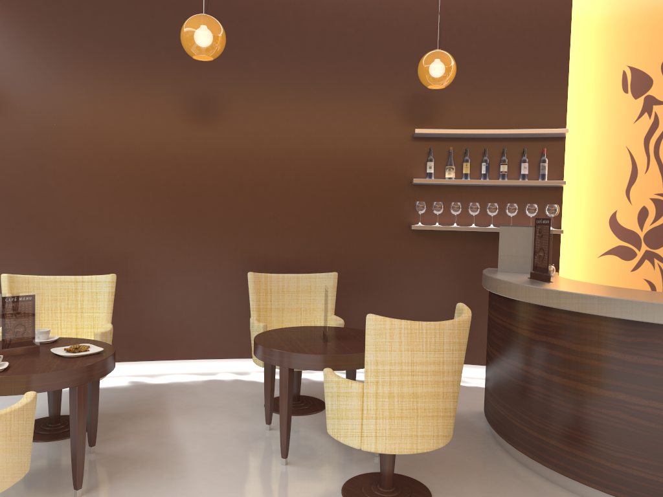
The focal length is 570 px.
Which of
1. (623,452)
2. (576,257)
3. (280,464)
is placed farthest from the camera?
(576,257)

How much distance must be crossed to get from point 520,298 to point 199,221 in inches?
121

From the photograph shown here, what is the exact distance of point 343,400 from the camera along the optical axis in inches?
109

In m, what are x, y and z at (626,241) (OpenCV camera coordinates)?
(2.90, -0.07, 5.65)

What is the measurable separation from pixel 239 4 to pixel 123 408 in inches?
143

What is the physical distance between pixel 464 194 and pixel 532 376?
94.9 inches

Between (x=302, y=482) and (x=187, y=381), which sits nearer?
(x=302, y=482)

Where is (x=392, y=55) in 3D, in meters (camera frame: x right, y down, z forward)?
(0.57, -1.81, 5.39)

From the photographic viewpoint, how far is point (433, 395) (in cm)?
270

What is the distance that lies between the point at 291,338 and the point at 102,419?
1.52 meters

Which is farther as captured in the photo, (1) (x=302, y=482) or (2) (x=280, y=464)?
(2) (x=280, y=464)

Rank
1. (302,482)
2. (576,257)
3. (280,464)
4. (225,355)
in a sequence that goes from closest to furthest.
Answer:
(302,482), (280,464), (225,355), (576,257)

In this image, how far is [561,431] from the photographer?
3.14 m

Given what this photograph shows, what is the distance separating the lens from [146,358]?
17.2ft

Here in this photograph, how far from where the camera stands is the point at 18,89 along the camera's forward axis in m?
4.81

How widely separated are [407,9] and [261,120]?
1715mm

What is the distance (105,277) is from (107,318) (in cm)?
29

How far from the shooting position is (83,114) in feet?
16.3

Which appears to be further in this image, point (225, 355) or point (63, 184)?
point (225, 355)

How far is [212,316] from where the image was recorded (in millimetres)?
5358

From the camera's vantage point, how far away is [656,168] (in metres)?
5.51

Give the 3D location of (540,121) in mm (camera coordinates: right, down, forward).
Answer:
(1900, -1154, 5209)

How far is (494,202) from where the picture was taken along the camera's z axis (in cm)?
534
